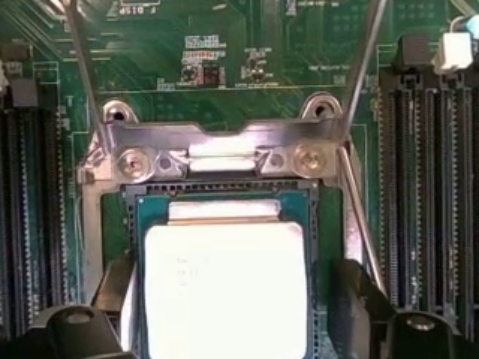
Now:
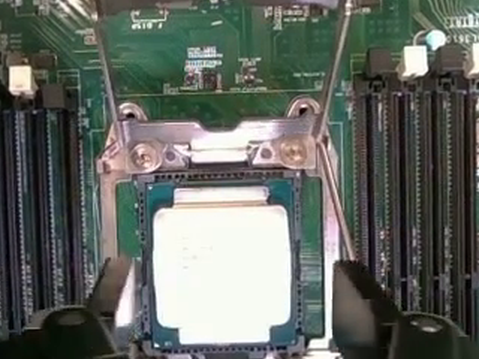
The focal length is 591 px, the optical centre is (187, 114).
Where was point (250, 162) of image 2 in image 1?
[258, 170]
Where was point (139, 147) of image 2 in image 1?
[128, 153]
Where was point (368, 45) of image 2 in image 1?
[399, 33]
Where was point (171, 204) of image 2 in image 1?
[165, 220]
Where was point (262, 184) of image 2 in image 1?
[273, 197]
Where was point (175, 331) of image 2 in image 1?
out of view
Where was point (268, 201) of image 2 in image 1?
[280, 216]
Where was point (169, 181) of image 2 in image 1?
[164, 193]
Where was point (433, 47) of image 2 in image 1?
[476, 34]
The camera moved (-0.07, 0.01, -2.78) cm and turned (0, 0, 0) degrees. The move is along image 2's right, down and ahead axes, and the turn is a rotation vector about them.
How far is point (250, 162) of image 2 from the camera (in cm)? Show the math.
Same point in image 1: (258, 170)
Lens distortion: small
Corrected for the turn = (258, 170) rotated by (0, 0, 0) degrees = (258, 170)
Shift in x = 258 - 250 = 8 px, too small to triangulate
Depth by eye ≈ 18.3 cm
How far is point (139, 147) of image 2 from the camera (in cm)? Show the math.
Same point in image 1: (128, 153)
Lens distortion: small
Corrected for the turn = (128, 153) rotated by (0, 0, 0) degrees = (128, 153)
Shift in x = 128 - 139 = -11 px
Pixels from centre = 128 - 187 = -59 px
Depth = (focal length * move right - pixels from centre * move ahead) / shift = (591 * (-0.07) - (-59) * (-2.78)) / (-11) = (-41.37 - 164.02) / (-11) = -205.39 / (-11) = 18.7 cm
